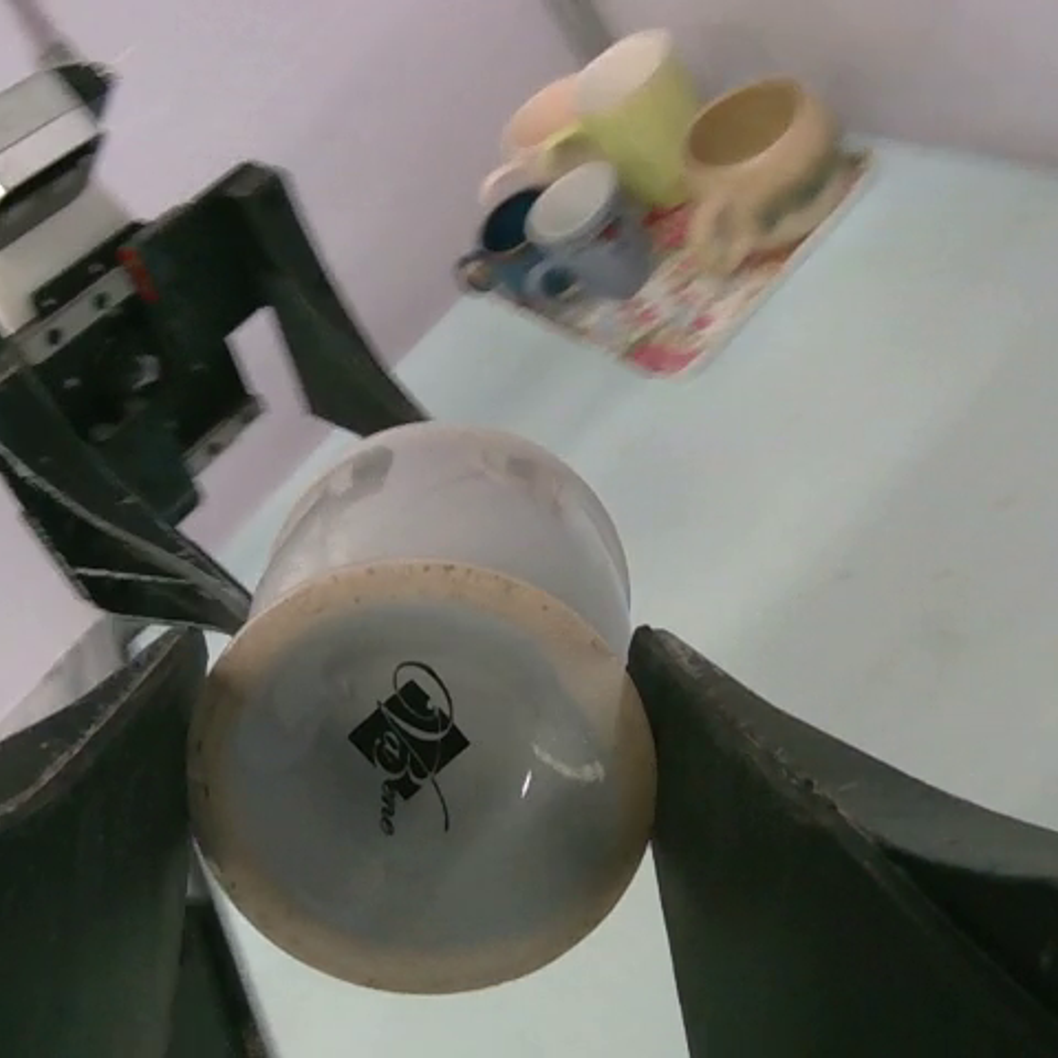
Tell me if the mug at pixel <426, 759> would slide into a 10 centimetres opening without touching the sides.
yes
Which is the closer of the two, the mug at pixel <426, 759> or the blue cup at pixel <503, 265>?
the mug
Before I go further, how long is the mug at pixel <426, 759>? [centimetres]
~8.2 centimetres
